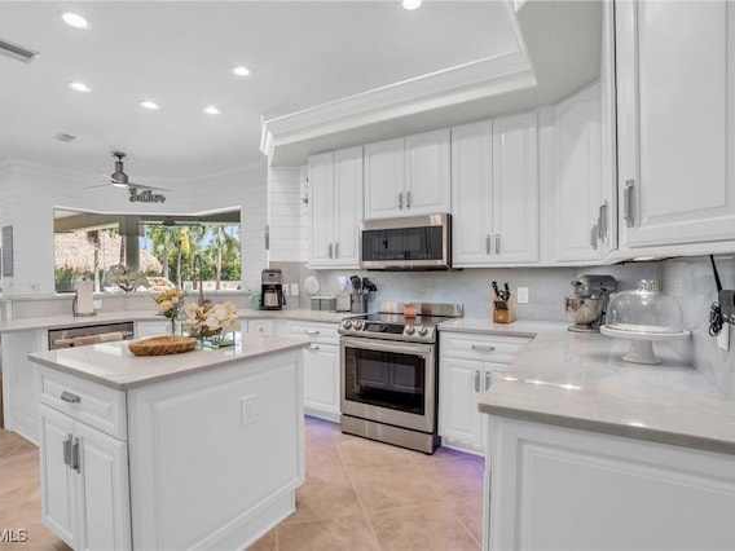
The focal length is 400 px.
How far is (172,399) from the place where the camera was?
1559 mm

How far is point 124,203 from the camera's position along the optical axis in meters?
6.20

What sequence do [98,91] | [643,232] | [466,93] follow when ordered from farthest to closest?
[98,91] → [466,93] → [643,232]

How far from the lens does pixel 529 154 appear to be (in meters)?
2.88

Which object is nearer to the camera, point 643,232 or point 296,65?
point 643,232

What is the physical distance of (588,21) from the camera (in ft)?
6.07

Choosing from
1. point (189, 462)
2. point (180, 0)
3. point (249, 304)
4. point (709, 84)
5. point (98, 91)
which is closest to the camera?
point (709, 84)

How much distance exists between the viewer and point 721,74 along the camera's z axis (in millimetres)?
897

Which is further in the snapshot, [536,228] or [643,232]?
[536,228]

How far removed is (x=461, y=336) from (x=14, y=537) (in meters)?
2.69

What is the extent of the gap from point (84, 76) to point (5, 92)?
2.96 ft

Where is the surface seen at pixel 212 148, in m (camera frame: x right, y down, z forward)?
(-1.92, -1.58, 4.93)

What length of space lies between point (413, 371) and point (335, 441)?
843 mm

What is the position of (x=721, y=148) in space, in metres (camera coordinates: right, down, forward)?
(0.76, -0.27, 0.90)

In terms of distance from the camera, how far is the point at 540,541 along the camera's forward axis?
3.58 ft

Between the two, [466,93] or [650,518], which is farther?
[466,93]

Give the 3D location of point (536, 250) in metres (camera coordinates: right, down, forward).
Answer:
(1.19, -0.18, 2.90)

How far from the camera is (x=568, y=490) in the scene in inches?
41.8

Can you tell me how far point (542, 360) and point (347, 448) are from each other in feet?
5.98

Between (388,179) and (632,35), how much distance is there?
2268 millimetres

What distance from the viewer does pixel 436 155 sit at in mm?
3214

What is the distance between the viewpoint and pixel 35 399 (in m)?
2.97

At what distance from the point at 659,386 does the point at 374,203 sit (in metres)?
2.53
